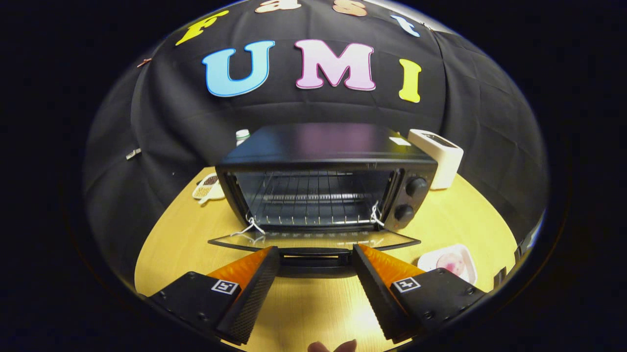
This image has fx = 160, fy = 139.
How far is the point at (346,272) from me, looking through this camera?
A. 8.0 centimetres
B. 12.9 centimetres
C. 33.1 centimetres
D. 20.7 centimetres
B.
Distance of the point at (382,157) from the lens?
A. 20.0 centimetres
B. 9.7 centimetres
A.
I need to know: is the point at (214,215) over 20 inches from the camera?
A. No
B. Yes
A.
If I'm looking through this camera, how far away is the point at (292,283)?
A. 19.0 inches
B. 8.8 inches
B.
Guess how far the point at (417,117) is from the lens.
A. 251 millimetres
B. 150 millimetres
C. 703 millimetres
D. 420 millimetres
C.
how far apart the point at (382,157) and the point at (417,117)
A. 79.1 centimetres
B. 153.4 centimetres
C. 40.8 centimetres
A.
